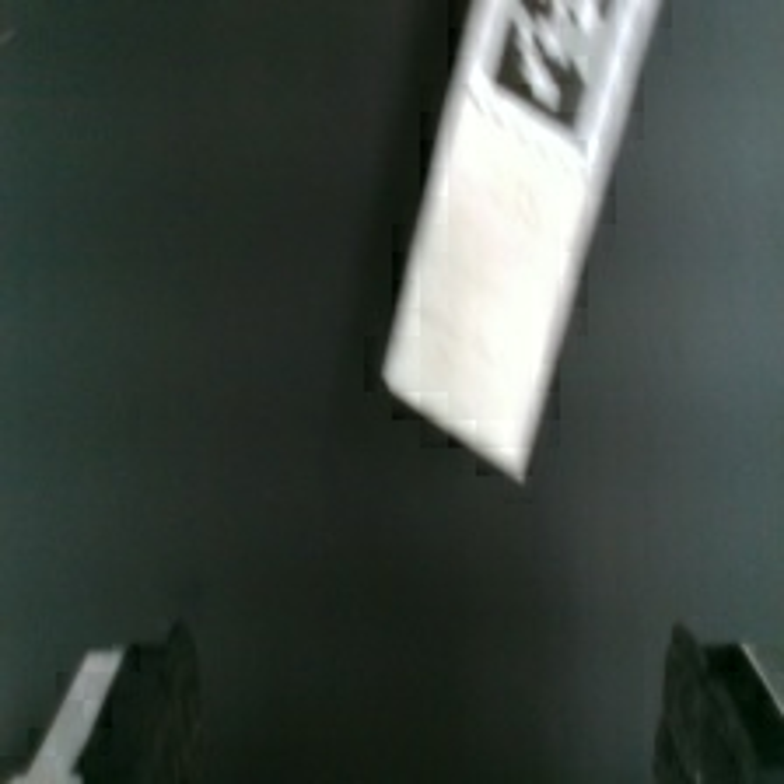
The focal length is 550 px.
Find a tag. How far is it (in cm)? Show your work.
Location: (540, 92)
Edges: (423, 193), (588, 239)
Apparent size = √((588 − 423)² + (239 − 193)²) = 171 px
Real size ≈ 3.4 cm
Distance = focal length × real size / apparent size = 550 × 3.4 / 171 = 10.9 cm
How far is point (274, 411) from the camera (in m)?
0.148
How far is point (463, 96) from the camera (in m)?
0.112
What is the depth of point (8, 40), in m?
0.145
